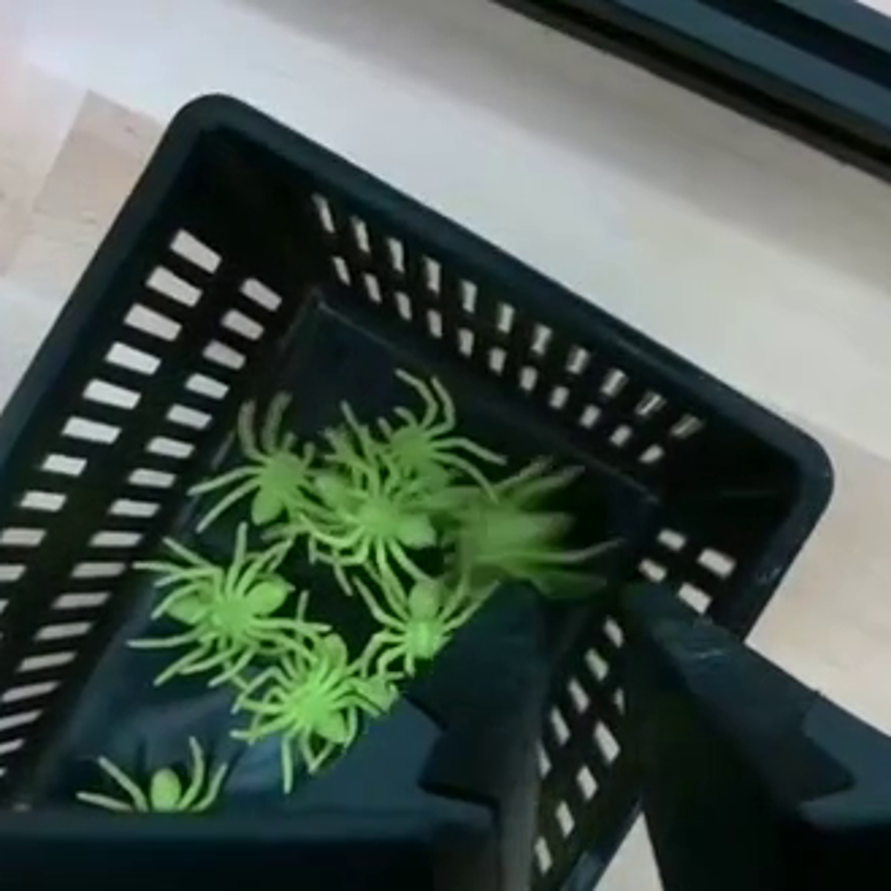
Q1. Would moving the gripper 10 centimetres in its pointing direction leave it still before the small yellow-green plastic spider near column 223, row 599? (yes/no)
A1. No

Q2. Left or right: where is the small yellow-green plastic spider near column 223, row 599 relative to the jaws?
A2. Left

Q3. My fingers vs the green spider near column 269, row 477: how far apart, left to right?
A3. Left 6.0 centimetres

Q4. find the forward offset of the green spider near column 269, row 477 from the fingertips along the gripper's axis
A4. About 7.1 centimetres

